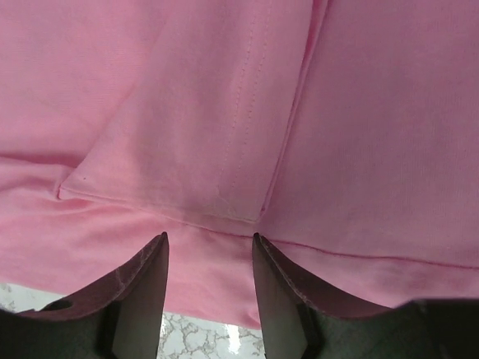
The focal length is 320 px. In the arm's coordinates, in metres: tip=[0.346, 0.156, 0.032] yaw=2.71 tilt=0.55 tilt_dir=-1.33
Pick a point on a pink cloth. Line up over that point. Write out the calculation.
Pink cloth: at (309, 123)
Spot straight below the gripper: (221, 226)
Gap right in the image ≈ 0.036 m
Gap up in the image ≈ 0.055 m
Image right, in the arm's axes = (cos(yaw), sin(yaw)) = (cos(2.71), sin(2.71)) = (-0.908, 0.418)
Image up, in the arm's axes = (-sin(yaw), cos(yaw)) = (-0.418, -0.908)
Move = gap right · image right + gap up · image up = 0.036 · (-0.908, 0.418) + 0.055 · (-0.418, -0.908) = (-0.056, -0.035) m
Target = tip + move = (0.346, 0.156) + (-0.056, -0.035) = (0.290, 0.121) m
Distance to move = √((-0.056)² + (-0.035)²) = 0.066 m
Lined up before moving (within 0.02 m)? 0.066 ≥ 0.02, so no
